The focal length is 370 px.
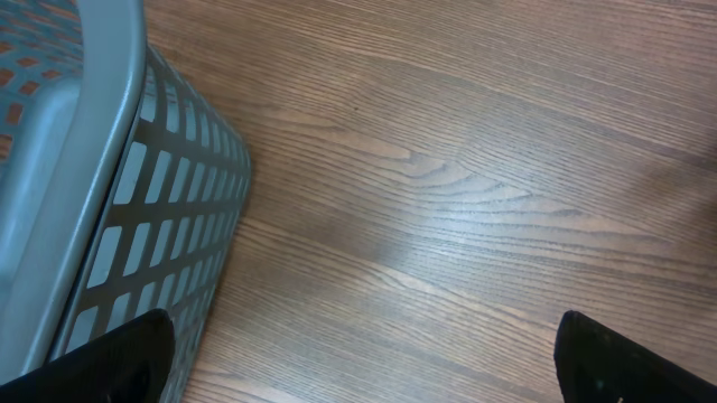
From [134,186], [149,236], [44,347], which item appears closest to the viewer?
[44,347]

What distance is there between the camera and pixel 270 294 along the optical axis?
1.270 ft

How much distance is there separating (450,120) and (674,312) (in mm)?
304

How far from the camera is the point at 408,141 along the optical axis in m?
0.39

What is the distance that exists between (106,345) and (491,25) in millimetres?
427

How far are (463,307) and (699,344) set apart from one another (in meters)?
0.24

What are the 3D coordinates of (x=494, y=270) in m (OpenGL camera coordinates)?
(0.140, -0.070, -0.379)

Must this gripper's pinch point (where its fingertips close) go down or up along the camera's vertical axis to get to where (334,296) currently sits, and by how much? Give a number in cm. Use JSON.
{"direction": "down", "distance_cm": 6.5}

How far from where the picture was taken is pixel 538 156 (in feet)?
1.25

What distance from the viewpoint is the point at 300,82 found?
1.286ft

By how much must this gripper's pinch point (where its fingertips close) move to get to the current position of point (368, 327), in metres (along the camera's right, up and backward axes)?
(0.009, -0.097, -0.287)

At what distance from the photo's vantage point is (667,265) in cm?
37.2

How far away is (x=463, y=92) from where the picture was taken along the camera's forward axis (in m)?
0.39

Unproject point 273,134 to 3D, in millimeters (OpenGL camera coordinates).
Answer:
(-93, 73, -391)

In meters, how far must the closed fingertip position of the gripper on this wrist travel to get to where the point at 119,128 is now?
0.11

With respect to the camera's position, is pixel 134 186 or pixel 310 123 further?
pixel 310 123

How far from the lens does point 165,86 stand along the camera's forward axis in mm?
180

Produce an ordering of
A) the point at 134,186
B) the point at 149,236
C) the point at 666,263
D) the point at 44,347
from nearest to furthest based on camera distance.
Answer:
1. the point at 44,347
2. the point at 134,186
3. the point at 149,236
4. the point at 666,263

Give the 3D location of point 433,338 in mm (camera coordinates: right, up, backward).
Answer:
(76, -142, -379)

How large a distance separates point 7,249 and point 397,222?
1.321 ft

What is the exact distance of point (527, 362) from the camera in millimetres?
375

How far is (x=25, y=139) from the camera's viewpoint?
1.183 ft

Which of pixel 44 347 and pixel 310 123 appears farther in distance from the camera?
pixel 310 123

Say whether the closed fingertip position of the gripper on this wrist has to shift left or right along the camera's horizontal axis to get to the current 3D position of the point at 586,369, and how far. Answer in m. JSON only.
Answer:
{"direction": "right", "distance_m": 0.050}

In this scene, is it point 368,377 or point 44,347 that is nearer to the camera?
point 44,347

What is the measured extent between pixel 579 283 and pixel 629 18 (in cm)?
28.5

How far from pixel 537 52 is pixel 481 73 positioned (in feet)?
0.21
